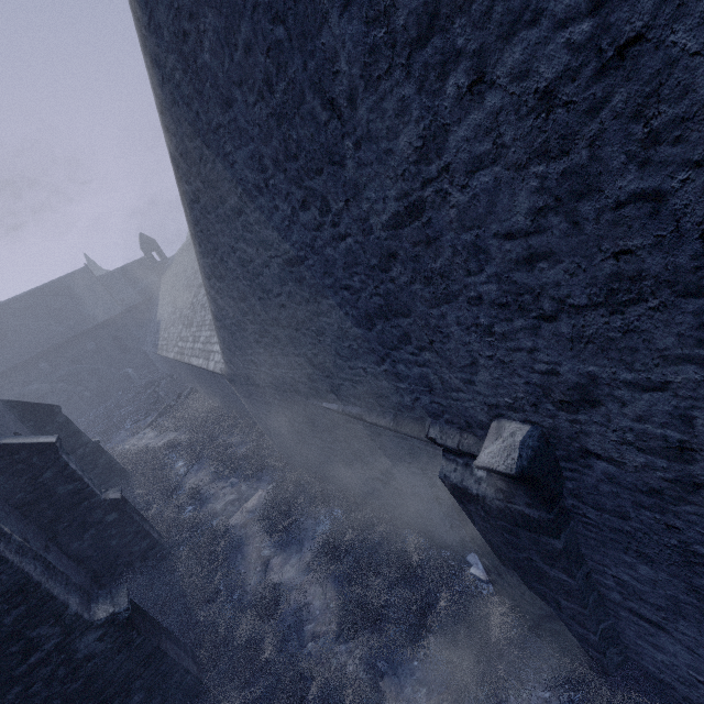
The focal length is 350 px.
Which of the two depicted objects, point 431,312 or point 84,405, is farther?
point 84,405

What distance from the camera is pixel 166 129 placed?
4199mm

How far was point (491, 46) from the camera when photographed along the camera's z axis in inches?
60.4

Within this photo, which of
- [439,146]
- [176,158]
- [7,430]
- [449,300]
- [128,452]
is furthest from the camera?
[128,452]

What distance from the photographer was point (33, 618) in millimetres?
4109

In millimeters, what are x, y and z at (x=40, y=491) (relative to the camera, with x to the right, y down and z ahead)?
(-6516, 2908, 7355)

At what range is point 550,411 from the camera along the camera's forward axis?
246 centimetres

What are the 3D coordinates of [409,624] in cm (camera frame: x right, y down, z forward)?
(77, 365, 472)

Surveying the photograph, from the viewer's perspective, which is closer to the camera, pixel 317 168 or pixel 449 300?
pixel 449 300

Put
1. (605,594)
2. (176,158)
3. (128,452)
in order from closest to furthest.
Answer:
1. (605,594)
2. (176,158)
3. (128,452)

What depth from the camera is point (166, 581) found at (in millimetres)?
7777

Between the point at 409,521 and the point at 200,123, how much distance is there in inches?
250

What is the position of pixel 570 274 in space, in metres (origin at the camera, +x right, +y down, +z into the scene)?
(1.13, -0.40, 1.82)

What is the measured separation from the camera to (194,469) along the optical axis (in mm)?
12570

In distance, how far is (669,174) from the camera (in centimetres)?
133

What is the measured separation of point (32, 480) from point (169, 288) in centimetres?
2470

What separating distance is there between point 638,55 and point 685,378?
1.39 meters

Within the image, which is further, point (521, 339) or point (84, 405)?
point (84, 405)

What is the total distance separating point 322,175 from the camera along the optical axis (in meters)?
2.87

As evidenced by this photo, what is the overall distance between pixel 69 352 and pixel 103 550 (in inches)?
1474

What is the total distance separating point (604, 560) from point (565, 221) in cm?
290

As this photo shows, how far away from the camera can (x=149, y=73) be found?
385 cm

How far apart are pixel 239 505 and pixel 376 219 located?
901 cm
